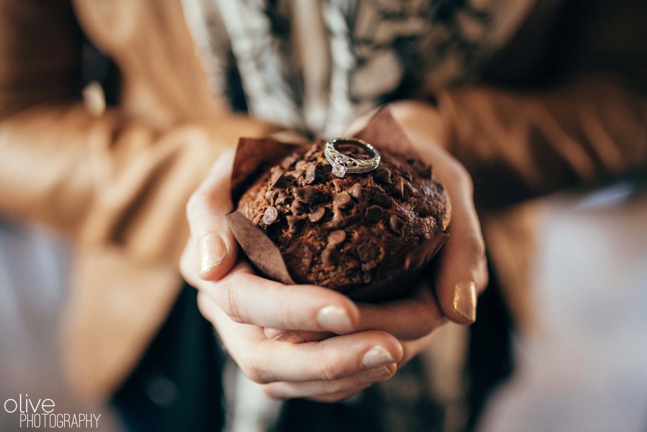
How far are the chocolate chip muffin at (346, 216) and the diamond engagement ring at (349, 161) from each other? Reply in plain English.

20 millimeters

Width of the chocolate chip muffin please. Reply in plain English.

Best guess: 75 millimeters.

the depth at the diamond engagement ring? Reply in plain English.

I'd say 164 millimeters.

